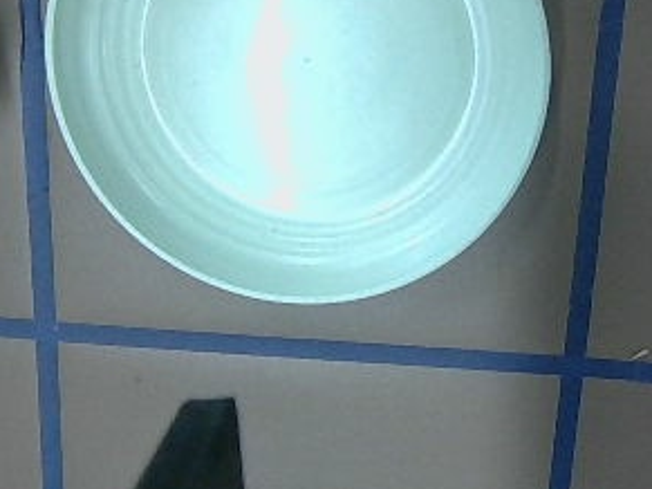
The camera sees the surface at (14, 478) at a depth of 52.9 centimetres.
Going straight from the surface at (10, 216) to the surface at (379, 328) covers 16.8 centimetres.
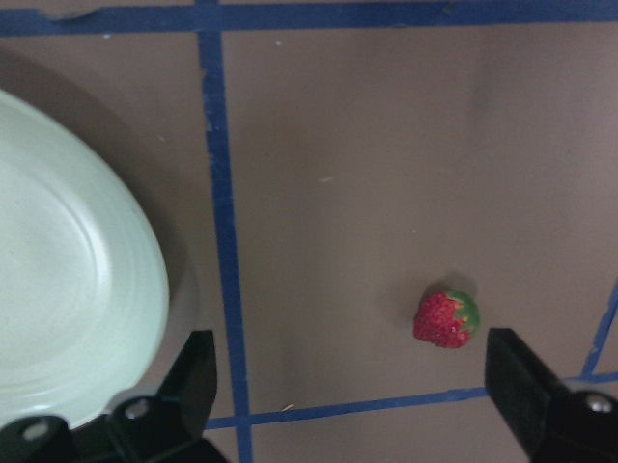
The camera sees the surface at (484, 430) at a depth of 32.7 centimetres.
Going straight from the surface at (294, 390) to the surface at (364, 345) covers 5.3 centimetres.
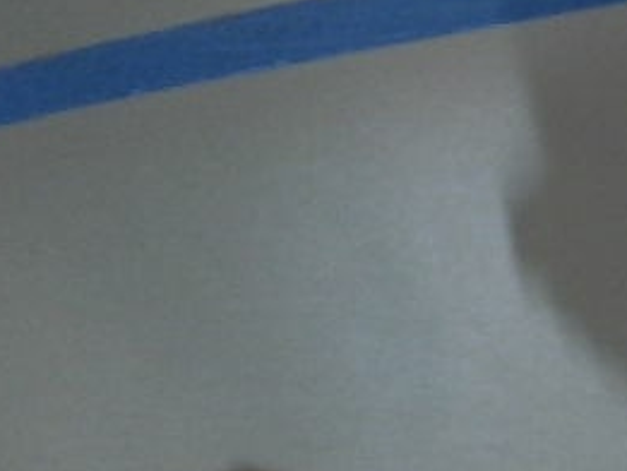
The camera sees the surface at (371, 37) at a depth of 17.0 centimetres.
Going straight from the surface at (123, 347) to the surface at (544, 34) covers 9.9 centimetres.
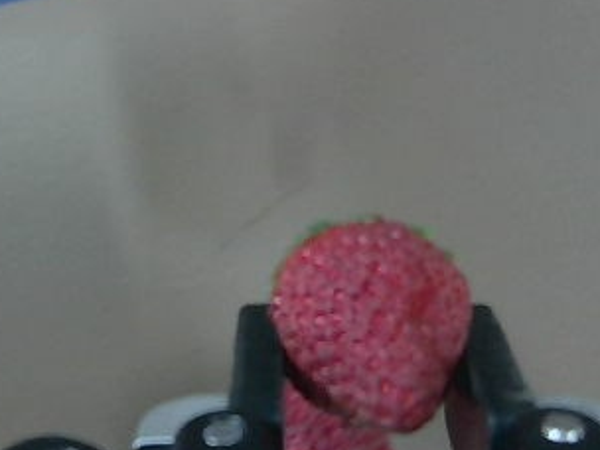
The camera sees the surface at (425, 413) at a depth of 13.6 centimetres.
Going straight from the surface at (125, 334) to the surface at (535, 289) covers 9.2 centimetres.
